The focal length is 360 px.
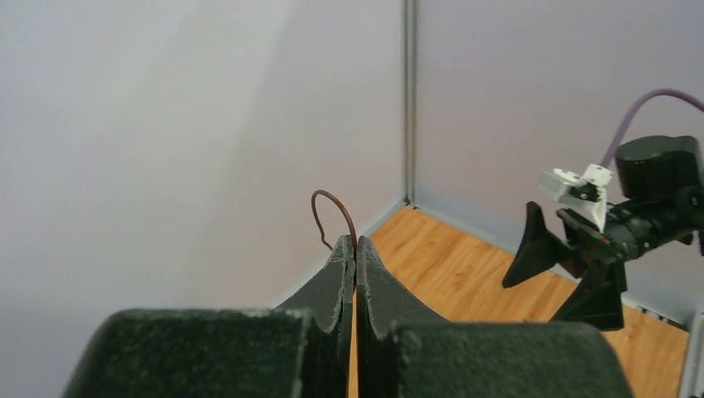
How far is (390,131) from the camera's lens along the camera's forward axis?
0.960 metres

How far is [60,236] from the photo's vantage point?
0.472m

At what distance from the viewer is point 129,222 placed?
0.533 meters

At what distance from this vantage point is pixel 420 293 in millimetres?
851

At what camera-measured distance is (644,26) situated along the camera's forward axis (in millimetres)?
578

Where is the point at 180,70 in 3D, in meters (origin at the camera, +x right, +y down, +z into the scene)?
(-0.257, -0.190, 0.515)

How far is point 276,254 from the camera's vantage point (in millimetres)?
797

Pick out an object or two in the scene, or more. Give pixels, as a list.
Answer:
- cable (336, 202)

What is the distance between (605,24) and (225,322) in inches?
31.02

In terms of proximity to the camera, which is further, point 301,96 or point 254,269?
point 254,269

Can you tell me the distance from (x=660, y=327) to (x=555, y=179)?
614 mm

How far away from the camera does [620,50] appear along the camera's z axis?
2.009 ft

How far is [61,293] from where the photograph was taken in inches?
19.56

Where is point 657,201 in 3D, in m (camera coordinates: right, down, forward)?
(0.321, 0.000, 0.380)

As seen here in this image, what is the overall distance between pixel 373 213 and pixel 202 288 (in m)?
0.516

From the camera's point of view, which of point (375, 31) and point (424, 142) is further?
point (424, 142)

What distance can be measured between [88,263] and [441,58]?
795 mm
